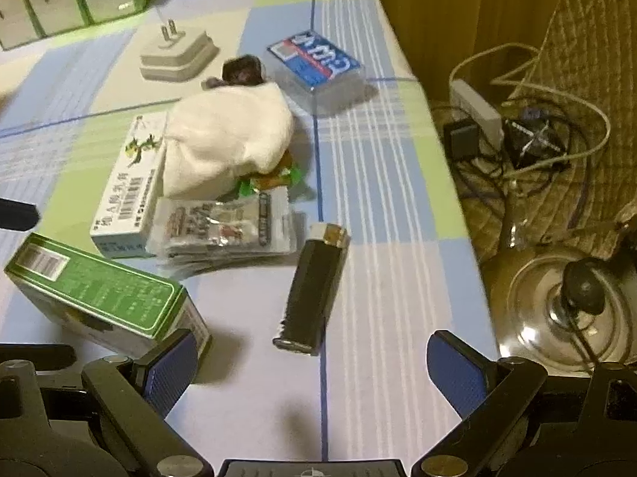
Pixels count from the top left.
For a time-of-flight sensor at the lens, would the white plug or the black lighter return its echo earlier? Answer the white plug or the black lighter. the black lighter
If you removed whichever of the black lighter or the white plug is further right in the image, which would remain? the white plug
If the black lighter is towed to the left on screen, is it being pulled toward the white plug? yes
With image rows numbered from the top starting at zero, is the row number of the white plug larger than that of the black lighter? no
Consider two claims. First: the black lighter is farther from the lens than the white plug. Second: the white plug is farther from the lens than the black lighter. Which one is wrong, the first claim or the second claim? the first claim
